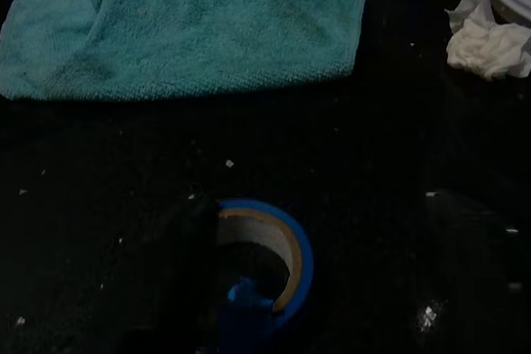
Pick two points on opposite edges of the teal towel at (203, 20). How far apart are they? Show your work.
Actual span ≈ 23.2 cm
Edge pixels: (4, 20), (361, 20)
Span in pixels = 361 − 4 = 357 px
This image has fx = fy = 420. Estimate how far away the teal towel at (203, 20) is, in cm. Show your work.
Distance = focal length × actual span ÷ span in pixels = 420 × 23.2 ÷ 357 = 27.3 cm
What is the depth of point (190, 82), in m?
0.225
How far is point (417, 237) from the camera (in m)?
0.161
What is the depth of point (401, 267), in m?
0.150
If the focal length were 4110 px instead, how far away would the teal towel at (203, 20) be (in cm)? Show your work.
Distance = focal length × actual span ÷ span in pixels = 4110 × 23.2 ÷ 357 = 267.1 cm
